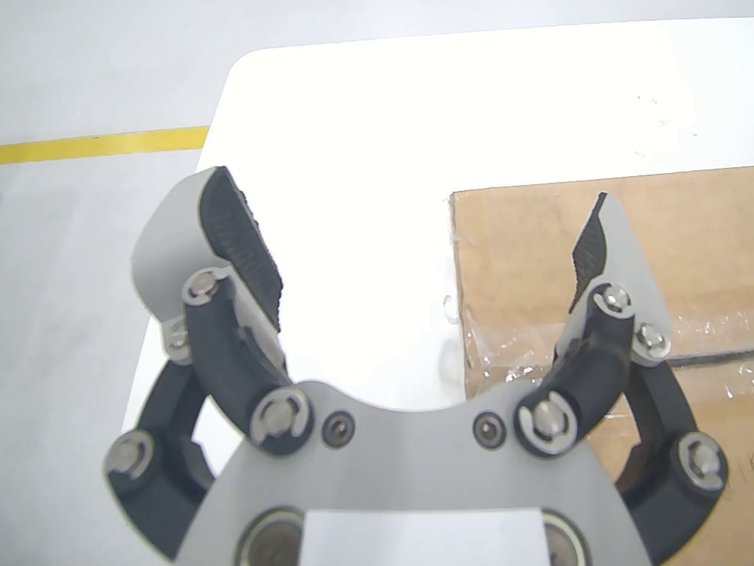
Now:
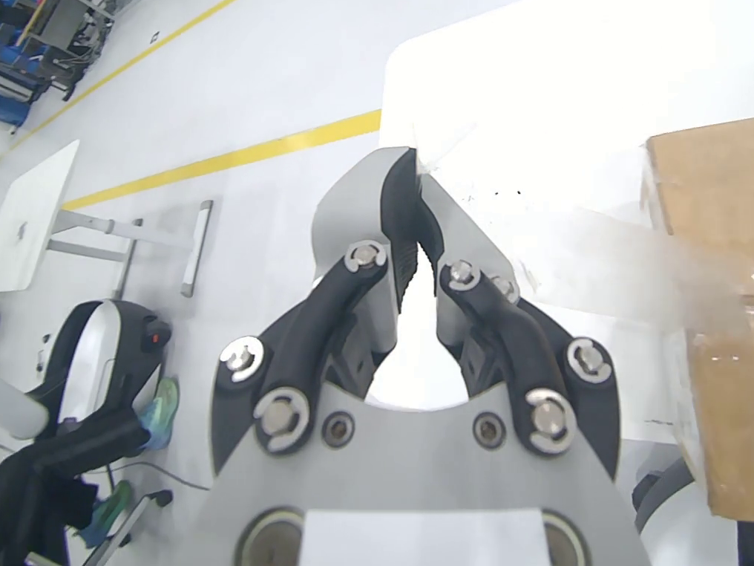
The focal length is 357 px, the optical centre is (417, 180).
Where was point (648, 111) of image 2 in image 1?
[473, 167]
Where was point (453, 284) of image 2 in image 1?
moved
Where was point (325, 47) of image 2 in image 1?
[180, 45]
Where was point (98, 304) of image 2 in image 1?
out of view
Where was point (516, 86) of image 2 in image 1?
[359, 123]
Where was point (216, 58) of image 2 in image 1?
[37, 27]
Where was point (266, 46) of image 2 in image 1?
[106, 27]
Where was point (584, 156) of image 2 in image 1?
[411, 203]
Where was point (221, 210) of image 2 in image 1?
out of view
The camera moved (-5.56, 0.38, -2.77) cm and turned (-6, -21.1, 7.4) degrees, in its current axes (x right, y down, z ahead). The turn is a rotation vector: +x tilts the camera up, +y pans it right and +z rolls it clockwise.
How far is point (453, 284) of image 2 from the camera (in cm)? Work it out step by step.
Same point in image 1: it moved, so can't triangulate
Estimated depth: about 8.4 cm
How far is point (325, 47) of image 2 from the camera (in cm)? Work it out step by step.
Same point in image 1: (180, 45)
Lens distortion: too large to triangulate
Estimated depth: about 181.3 cm
